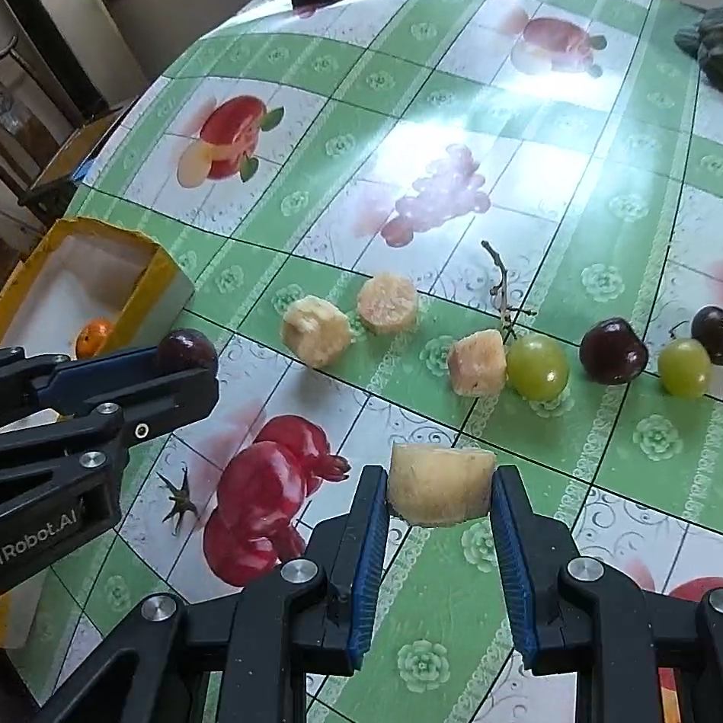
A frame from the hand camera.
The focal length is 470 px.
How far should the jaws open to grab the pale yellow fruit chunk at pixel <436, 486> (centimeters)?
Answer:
2.5 centimeters
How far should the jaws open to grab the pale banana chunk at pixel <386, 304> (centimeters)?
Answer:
3.0 centimeters
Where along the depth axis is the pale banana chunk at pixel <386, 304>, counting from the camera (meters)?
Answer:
0.224 meters
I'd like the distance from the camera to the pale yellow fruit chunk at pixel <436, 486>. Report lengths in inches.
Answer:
4.3 inches
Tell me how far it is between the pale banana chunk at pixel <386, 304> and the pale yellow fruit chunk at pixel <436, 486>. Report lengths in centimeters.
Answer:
13.0 centimeters
